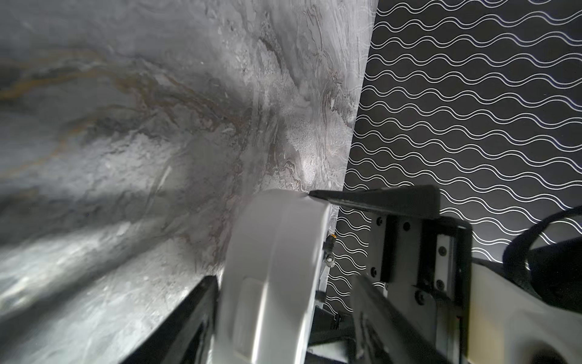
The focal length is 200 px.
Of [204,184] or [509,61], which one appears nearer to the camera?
[204,184]

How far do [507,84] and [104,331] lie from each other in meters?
0.796

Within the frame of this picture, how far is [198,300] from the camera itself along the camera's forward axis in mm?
80

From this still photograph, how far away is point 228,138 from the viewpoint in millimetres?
130

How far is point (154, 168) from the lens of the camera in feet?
0.300

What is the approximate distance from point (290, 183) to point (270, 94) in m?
0.106

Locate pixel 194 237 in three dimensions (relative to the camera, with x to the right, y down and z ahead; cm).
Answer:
(-5.6, 3.7, 12.3)

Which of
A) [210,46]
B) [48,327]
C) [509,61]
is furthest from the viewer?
[509,61]

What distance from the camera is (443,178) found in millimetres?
578

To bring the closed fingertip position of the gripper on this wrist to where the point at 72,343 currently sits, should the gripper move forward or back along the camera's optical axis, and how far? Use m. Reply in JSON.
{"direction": "back", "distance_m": 0.017}

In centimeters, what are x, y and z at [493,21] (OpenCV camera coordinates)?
(50.9, -34.9, 49.9)

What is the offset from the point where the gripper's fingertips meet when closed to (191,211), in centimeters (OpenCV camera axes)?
(-5.5, -3.0, 2.1)

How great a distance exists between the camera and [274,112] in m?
0.173

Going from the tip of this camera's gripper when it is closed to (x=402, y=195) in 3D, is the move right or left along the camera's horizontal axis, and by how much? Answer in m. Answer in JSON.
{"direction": "right", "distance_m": 0.078}

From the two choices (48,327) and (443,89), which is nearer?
(48,327)

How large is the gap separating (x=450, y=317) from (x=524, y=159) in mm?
622

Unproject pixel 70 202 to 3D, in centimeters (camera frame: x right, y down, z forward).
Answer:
(-7.3, 1.0, 6.9)

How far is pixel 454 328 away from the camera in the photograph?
12.6 centimetres

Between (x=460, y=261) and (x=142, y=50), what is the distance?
20.4 cm

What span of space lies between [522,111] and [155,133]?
0.762 meters

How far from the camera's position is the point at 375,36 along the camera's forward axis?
0.615 m

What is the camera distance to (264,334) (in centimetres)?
8.0

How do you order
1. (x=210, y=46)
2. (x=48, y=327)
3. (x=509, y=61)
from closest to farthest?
1. (x=48, y=327)
2. (x=210, y=46)
3. (x=509, y=61)

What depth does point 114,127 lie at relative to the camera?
7.5 cm

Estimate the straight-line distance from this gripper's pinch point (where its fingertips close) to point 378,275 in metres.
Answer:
0.124

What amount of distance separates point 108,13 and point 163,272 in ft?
0.352

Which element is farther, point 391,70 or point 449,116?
point 391,70
